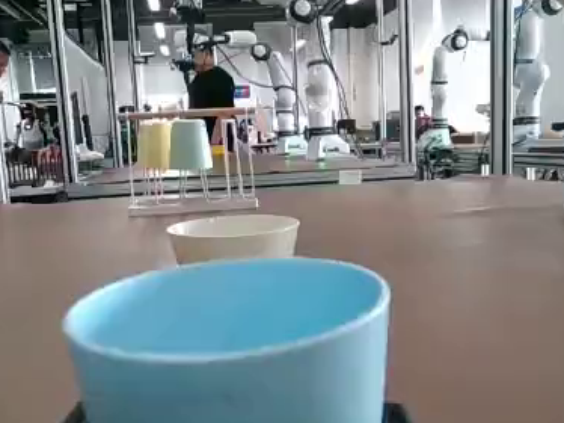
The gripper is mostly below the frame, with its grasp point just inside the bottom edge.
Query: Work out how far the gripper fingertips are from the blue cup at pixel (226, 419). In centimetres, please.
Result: 6 cm
